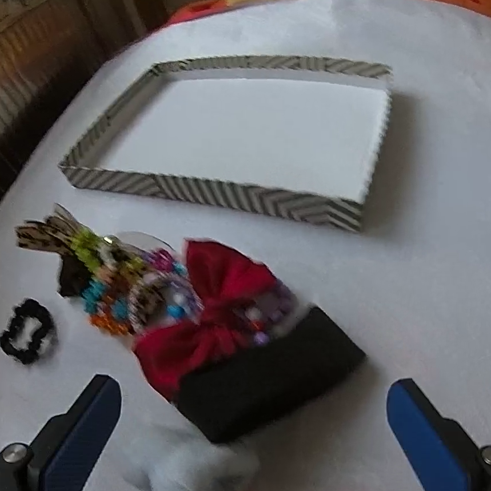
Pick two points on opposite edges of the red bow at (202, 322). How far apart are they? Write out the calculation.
True span ≈ 10.7 cm
Opposite edges: (164, 396), (239, 252)
Span in the image = √((239 − 164)² + (396 − 252)²) = 162 px
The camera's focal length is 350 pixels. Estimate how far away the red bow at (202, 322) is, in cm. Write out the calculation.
Depth = focal length × true span / span in the image = 350 × 10.7 / 162 = 23.1 cm
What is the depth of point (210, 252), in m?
0.236
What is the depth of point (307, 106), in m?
0.354
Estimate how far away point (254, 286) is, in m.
0.224
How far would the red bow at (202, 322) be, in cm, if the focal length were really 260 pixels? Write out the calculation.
Depth = focal length × true span / span in the image = 260 × 10.7 / 162 = 17.2 cm
